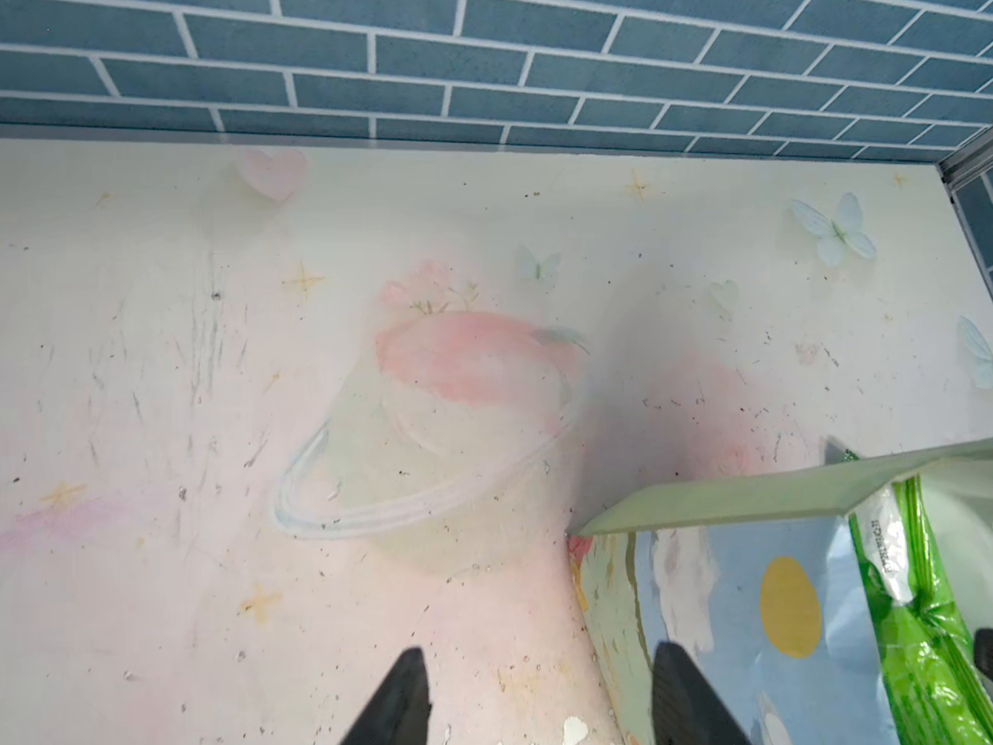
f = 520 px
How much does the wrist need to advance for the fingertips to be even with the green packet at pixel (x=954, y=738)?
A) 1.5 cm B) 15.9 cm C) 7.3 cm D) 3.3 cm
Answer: C) 7.3 cm
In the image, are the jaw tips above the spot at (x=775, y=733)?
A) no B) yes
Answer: B) yes
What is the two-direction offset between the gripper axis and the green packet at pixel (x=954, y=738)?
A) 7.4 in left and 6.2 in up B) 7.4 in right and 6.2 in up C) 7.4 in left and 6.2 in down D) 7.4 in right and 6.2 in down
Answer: D) 7.4 in right and 6.2 in down
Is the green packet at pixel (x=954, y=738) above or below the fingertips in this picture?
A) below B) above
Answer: A) below
